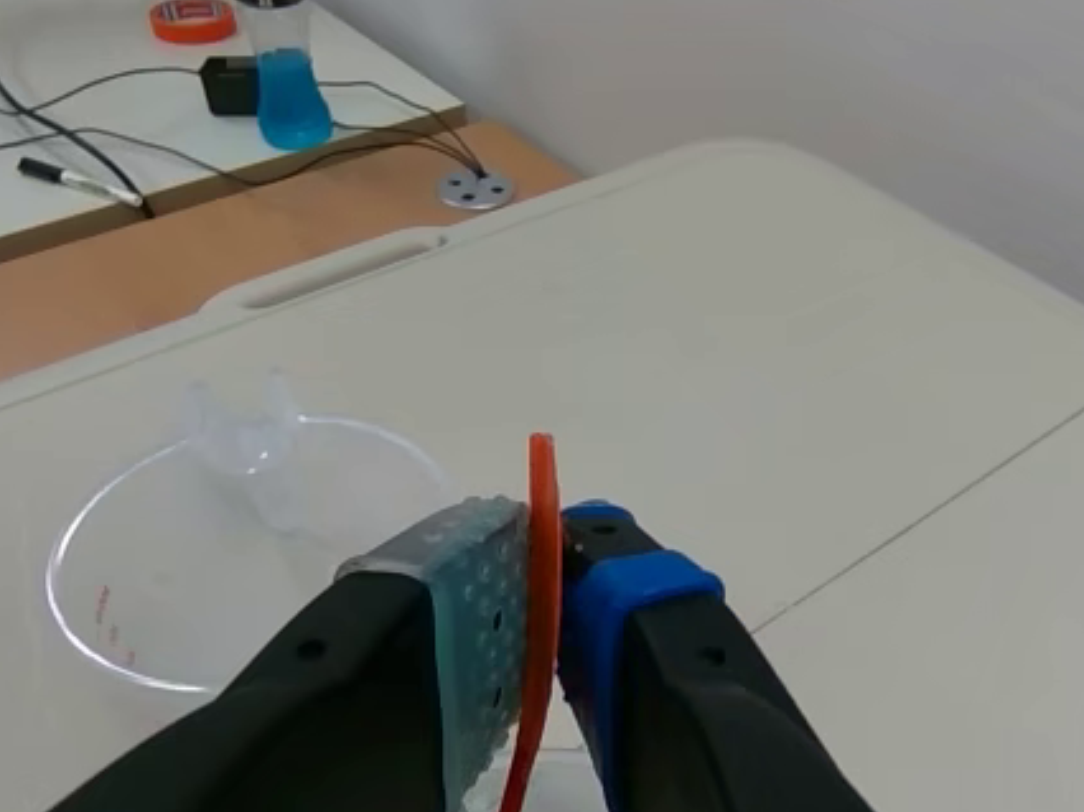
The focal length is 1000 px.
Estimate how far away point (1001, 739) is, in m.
0.313
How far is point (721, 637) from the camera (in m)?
0.096
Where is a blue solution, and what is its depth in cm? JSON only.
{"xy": [293, 115], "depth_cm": 96.3}
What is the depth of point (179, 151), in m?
0.954
